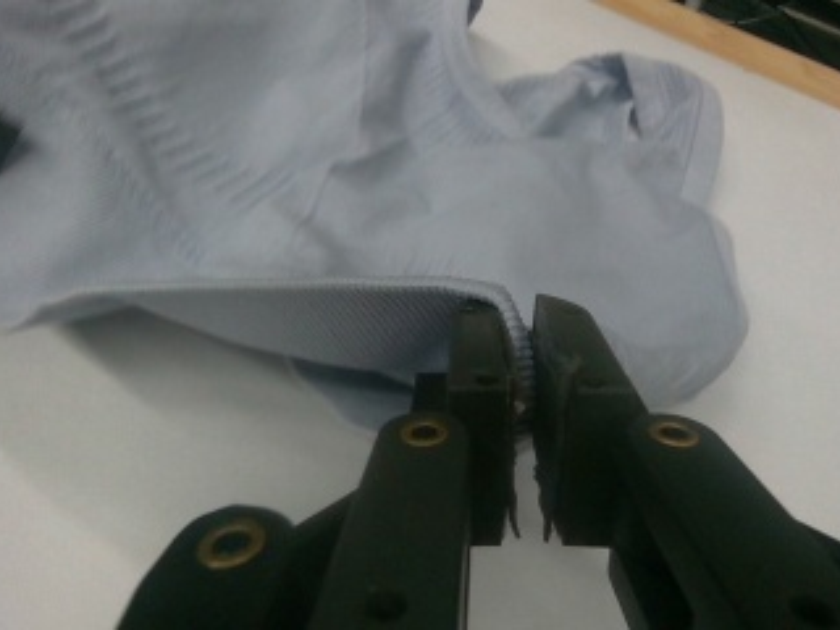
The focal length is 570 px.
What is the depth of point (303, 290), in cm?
11.9
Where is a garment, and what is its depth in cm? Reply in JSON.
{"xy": [279, 179], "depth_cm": 21.4}
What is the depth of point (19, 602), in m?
0.150
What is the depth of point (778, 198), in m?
0.288
